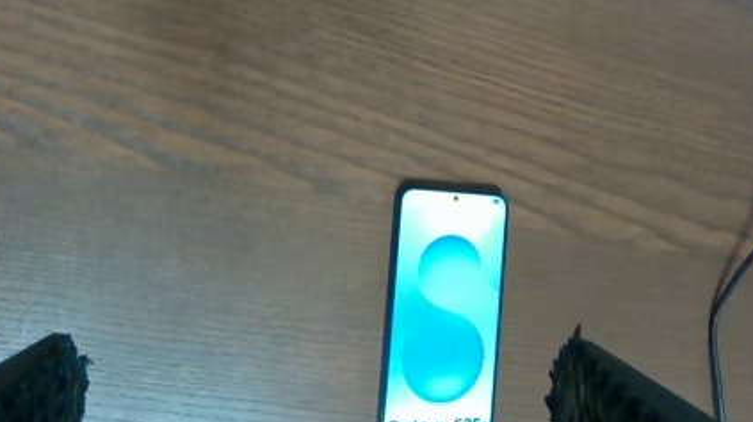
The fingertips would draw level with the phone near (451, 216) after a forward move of 9 in.
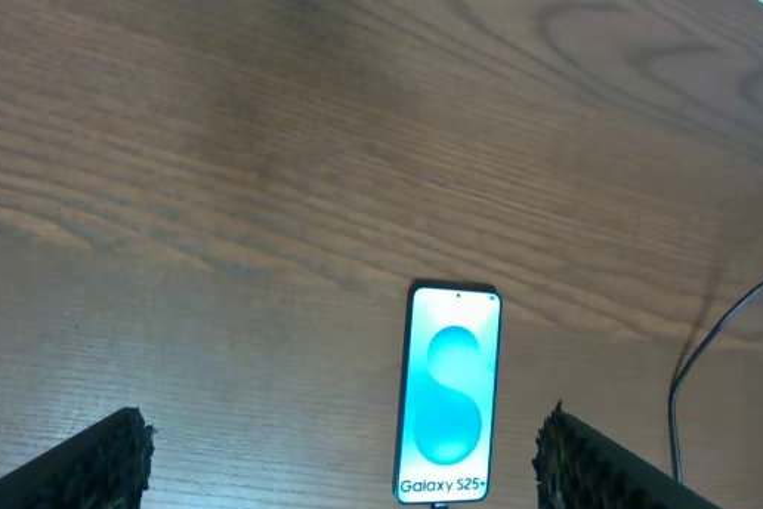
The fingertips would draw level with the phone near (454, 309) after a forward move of 9 in.
